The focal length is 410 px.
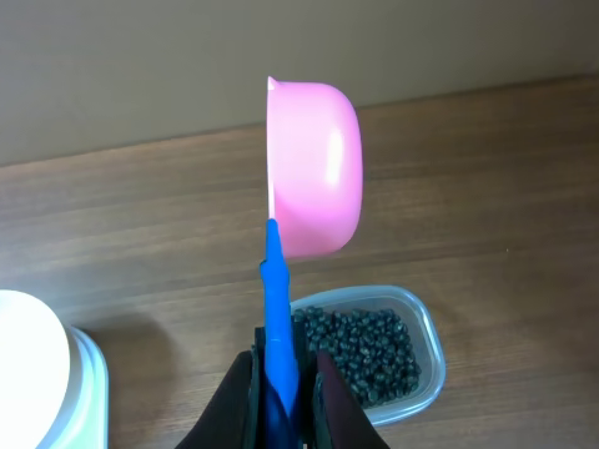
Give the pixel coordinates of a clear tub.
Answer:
[428,362]

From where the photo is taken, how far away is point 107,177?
55.1 cm

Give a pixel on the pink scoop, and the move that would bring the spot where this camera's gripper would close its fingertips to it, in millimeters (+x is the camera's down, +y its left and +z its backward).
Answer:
(316,162), offset (-55, -9, -40)

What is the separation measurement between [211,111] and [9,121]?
0.256 m

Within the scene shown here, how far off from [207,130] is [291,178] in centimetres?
48.6

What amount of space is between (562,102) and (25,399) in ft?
2.553

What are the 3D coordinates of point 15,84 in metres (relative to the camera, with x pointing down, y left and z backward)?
(-0.163, 0.330, -0.456)

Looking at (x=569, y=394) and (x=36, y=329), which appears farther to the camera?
(x=569, y=394)

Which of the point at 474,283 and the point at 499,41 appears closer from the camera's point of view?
the point at 474,283

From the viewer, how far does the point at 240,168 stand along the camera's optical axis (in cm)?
55.5

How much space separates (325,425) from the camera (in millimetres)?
63

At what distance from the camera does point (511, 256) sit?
49.3 centimetres

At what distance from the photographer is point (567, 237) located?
1.652ft

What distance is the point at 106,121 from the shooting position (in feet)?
1.753

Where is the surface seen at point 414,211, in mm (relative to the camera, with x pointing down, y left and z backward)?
(-17, -147, -522)

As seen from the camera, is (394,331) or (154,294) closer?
(394,331)

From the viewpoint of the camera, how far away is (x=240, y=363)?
83 millimetres

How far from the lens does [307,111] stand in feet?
0.459

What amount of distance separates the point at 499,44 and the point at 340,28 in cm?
23.2
